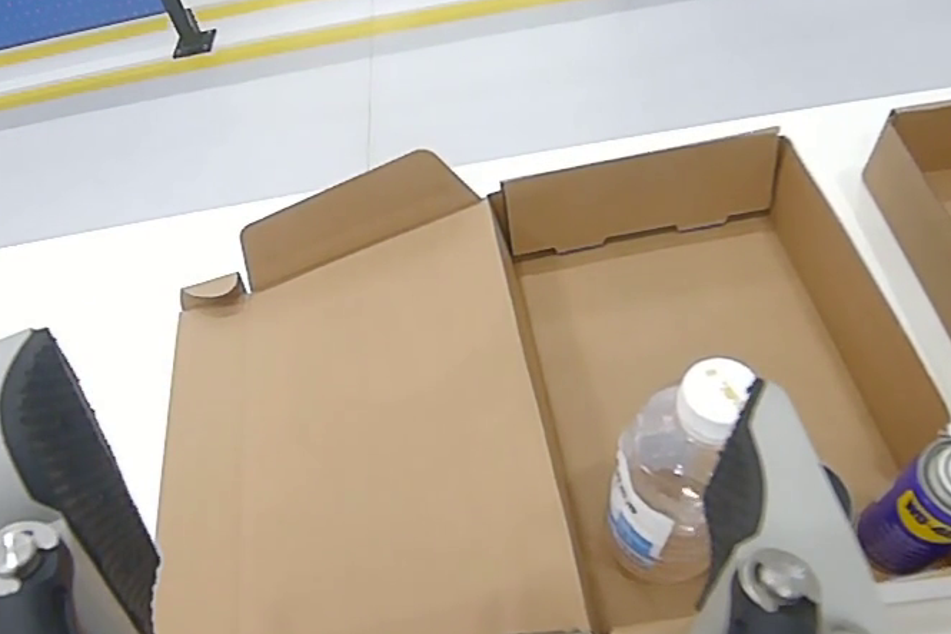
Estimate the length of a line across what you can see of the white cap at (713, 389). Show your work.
Actual size ~ 3.5 cm
Edge pixels: (693, 440), (726, 358)
Size in the image = sqrt((726 - 693)**2 + (440 - 358)**2) = 88 px
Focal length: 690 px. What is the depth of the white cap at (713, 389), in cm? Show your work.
Depth = focal length * actual size / size in the image = 690 * 3.5 / 88 = 27.4 cm
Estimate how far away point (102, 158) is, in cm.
206.1
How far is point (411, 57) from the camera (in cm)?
209.6
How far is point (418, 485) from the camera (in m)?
0.410
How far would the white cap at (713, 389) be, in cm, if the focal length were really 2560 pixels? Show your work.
Depth = focal length * actual size / size in the image = 2560 * 3.5 / 88 = 101.8 cm
